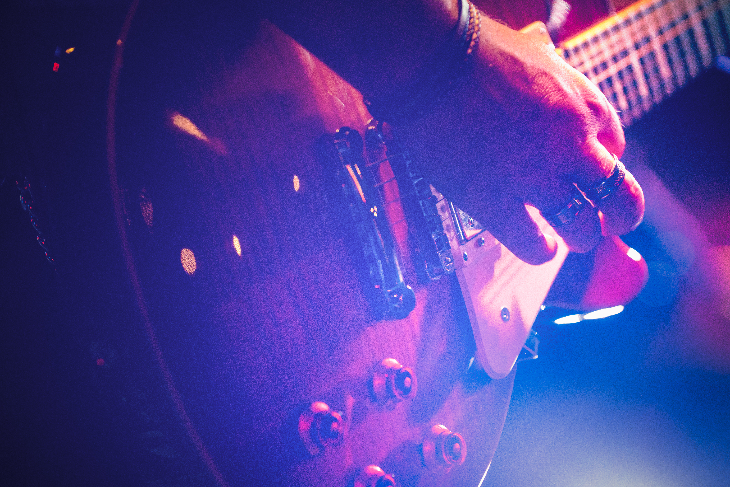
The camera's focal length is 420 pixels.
### How long does the silver ring at column 608, row 182 measure from end to end?
0.8 in

### What is the direct line distance between the silver ring at column 608, row 182 and the white pickguard at column 500, row 292?
2.9 in

### What's the distance to the silver ring at column 608, row 182 from the camera position?
6.8 in

